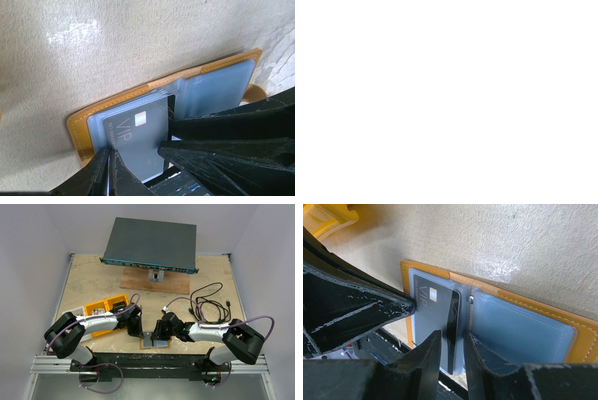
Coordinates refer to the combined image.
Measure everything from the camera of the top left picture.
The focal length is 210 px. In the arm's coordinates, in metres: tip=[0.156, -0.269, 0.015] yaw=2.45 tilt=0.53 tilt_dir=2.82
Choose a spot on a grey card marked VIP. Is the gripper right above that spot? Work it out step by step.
Grey card marked VIP: at (139, 138)
Spot straight below the gripper: (103, 143)
Offset right in the picture ≈ 0.024 m
Offset up in the picture ≈ 0.003 m
Picture right, in the arm's axes = (cos(yaw), sin(yaw)) = (cos(2.45), sin(2.45)) = (-0.770, 0.638)
Picture up, in the arm's axes = (-sin(yaw), cos(yaw)) = (-0.638, -0.770)
Move = offset right × picture right + offset up × picture up = 0.024 × (-0.770, 0.638) + 0.003 × (-0.638, -0.770) = (-0.020, 0.013) m
Target = tip + move = (0.156, -0.269) + (-0.020, 0.013) = (0.136, -0.256) m
Distance to move = √((-0.020)² + 0.013²) = 0.024 m
Lined up (within 0.02 m)? 0.024 ≥ 0.02, so no
